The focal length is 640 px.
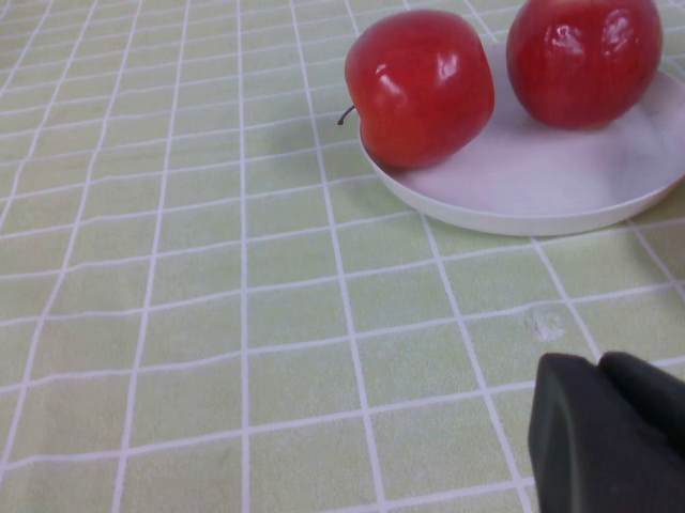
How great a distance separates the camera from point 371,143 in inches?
13.63

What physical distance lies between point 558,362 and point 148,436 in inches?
7.86

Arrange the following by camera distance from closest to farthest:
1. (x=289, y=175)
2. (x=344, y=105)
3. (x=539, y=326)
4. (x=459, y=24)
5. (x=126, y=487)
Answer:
(x=126, y=487) < (x=539, y=326) < (x=459, y=24) < (x=289, y=175) < (x=344, y=105)

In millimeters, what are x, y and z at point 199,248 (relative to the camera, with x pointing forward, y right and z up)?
(344, -74, 9)

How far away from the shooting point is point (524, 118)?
15.40 inches

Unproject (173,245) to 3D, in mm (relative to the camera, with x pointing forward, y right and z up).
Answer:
(350, -89, 11)

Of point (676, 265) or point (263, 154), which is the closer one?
point (676, 265)

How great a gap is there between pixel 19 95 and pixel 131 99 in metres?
0.10

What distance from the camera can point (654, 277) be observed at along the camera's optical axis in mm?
289

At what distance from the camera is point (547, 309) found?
0.928ft

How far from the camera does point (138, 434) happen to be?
10.37 inches

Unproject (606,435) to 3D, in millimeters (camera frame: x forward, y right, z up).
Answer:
(80, 33, -21)

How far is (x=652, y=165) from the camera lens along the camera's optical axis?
34.4cm

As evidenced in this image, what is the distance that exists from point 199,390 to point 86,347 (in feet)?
0.22

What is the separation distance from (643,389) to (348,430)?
0.17 metres

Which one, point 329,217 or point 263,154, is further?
point 263,154

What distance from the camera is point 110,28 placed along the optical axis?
586 millimetres

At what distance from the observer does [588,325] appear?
0.899ft

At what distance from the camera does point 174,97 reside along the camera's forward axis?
1.552ft

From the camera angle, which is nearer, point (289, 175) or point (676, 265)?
point (676, 265)

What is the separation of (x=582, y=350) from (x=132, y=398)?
0.620 ft

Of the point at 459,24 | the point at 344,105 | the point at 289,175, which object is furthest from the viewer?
the point at 344,105

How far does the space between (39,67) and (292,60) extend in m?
0.22
